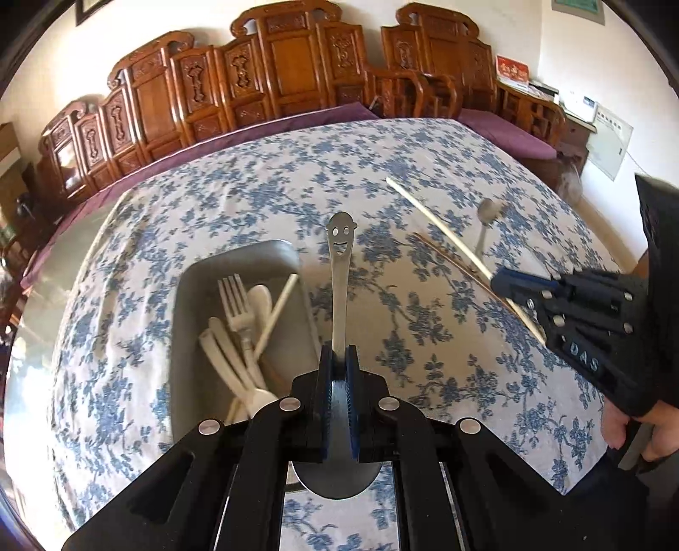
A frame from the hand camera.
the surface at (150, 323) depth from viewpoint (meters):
0.25
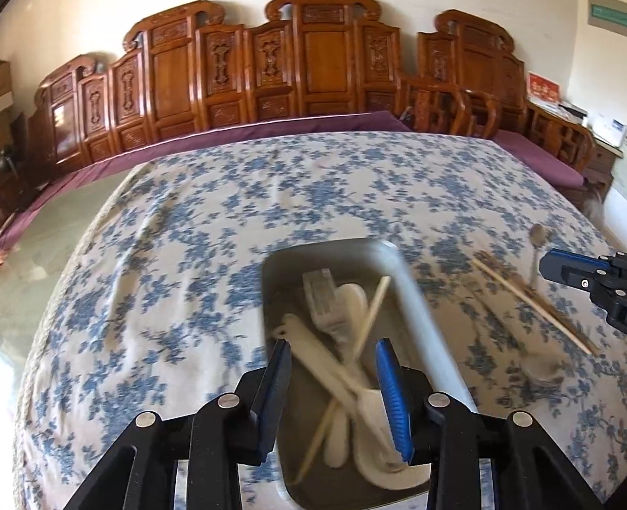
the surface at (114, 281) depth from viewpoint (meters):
0.31
